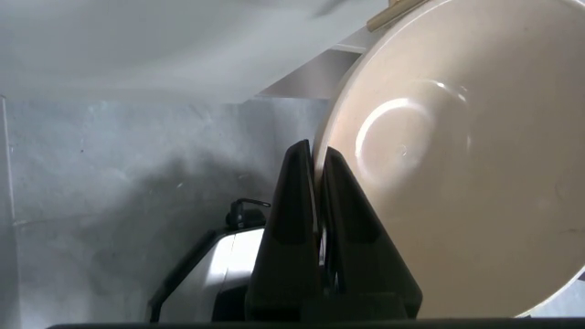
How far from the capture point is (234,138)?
28.67 inches

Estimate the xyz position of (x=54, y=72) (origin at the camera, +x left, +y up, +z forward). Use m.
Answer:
(0.292, 0.117, 0.362)

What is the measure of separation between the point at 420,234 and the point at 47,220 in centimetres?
67.3

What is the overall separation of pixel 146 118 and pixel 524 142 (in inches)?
25.57

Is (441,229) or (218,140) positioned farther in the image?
(218,140)

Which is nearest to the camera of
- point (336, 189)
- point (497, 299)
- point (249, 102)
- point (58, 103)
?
point (336, 189)

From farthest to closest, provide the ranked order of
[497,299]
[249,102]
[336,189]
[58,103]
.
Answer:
[249,102] → [58,103] → [497,299] → [336,189]

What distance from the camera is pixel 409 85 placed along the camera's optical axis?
15.2 centimetres

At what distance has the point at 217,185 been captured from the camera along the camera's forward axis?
28.21 inches

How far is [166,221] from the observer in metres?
0.668

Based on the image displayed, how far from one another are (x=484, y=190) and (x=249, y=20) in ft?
0.730

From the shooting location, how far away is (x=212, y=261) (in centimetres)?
48.1

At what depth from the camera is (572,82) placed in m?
0.129

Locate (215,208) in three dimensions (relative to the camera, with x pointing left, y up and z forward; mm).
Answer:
(184, -100, 718)

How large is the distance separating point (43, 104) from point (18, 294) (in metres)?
0.363

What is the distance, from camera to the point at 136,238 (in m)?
0.641

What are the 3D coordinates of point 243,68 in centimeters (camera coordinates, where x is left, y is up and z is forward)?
(6.6, 13.4, 40.6)

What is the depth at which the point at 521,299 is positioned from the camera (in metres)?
0.136

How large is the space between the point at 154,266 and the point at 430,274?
0.656 meters

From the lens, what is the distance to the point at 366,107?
14.9cm

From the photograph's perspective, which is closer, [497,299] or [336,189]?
[336,189]

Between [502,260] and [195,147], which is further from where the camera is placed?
[195,147]

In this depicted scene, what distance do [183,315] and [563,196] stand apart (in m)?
0.506
